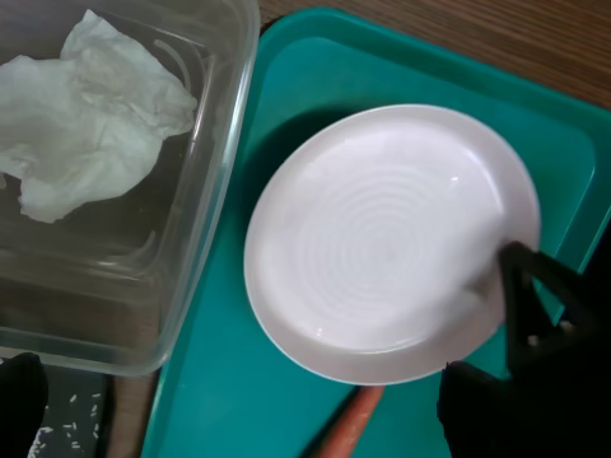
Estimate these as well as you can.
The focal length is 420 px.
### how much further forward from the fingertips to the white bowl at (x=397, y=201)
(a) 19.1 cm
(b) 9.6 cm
(a)

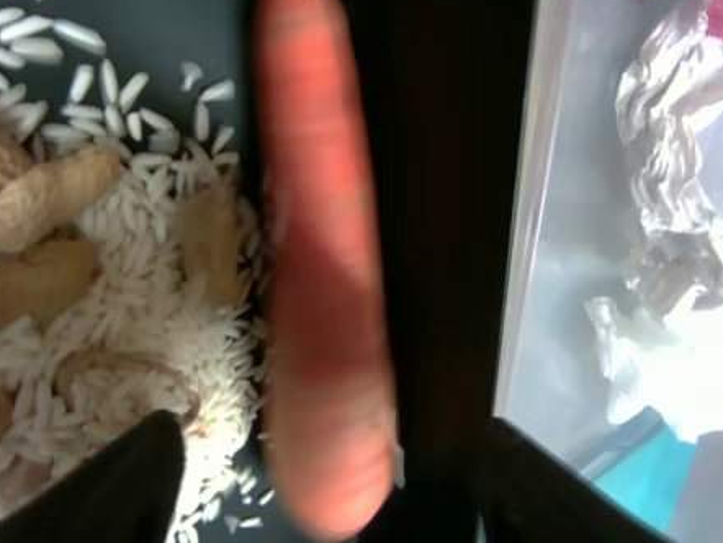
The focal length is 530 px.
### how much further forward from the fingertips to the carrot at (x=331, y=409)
1.8 cm

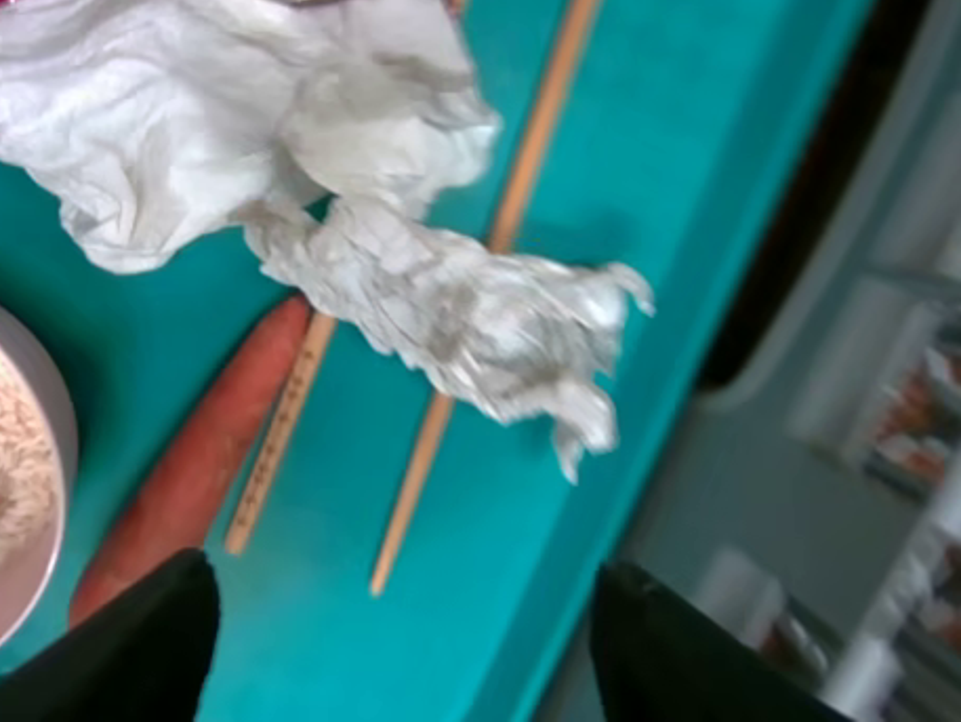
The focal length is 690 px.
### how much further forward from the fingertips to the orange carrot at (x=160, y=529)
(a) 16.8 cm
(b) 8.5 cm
(b)

